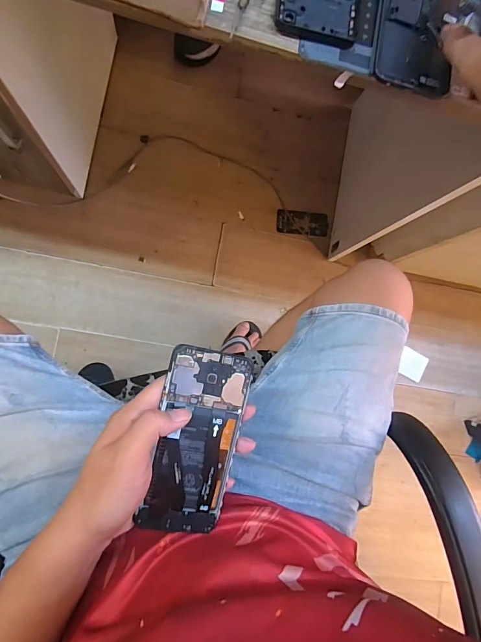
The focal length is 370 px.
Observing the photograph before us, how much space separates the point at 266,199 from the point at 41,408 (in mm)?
866

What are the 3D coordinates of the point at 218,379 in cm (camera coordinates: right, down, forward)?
(-1.9, 5.0, 32.0)

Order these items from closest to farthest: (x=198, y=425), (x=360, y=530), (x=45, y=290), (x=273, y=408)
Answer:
1. (x=198, y=425)
2. (x=273, y=408)
3. (x=45, y=290)
4. (x=360, y=530)

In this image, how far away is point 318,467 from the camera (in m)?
0.450

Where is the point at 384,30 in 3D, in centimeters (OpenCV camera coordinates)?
(13.1, -26.5, 33.5)

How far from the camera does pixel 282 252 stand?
42.34 inches

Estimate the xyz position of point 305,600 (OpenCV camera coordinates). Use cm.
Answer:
(4.6, 19.9, 26.2)

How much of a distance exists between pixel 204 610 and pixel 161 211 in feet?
3.126

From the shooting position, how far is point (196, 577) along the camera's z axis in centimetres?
29.8

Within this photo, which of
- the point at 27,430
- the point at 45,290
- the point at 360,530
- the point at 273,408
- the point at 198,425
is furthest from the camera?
the point at 360,530

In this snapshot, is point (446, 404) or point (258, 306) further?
point (446, 404)

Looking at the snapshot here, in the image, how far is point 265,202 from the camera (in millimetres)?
1092

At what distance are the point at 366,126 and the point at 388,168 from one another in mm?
194

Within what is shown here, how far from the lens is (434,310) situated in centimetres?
119.3

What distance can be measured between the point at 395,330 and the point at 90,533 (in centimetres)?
42.4

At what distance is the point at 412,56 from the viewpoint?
0.341 m

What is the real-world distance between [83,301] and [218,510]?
32.66 inches

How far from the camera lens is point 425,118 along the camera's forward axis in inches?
32.06

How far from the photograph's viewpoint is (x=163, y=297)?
102.6 centimetres

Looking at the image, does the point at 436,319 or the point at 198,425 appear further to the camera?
the point at 436,319

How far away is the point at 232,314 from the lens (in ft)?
3.381

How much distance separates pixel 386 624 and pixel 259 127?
117.3 centimetres

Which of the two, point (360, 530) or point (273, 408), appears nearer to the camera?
point (273, 408)
